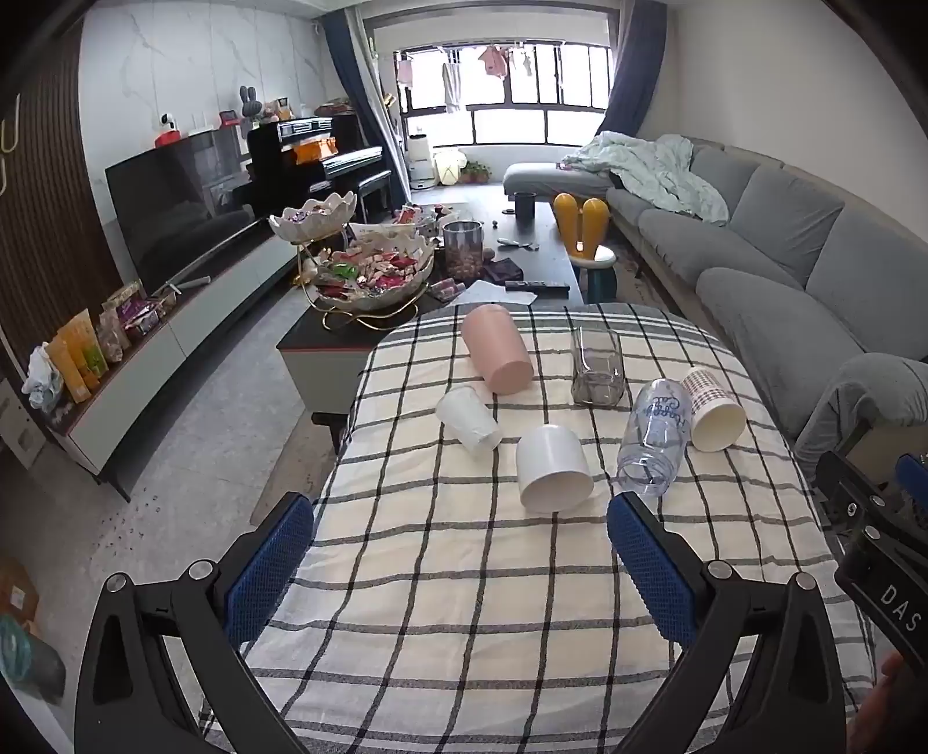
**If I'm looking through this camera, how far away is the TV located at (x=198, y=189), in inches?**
Looks like 52.8in.

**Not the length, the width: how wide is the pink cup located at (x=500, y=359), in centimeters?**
Around 6.6cm, I'd say.

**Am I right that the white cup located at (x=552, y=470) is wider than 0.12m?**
no

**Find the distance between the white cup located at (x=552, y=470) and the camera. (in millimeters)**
It's 283mm away.

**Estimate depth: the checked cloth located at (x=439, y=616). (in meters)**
Around 0.254m.

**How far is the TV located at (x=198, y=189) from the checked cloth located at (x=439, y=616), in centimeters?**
It's about 224.7cm.

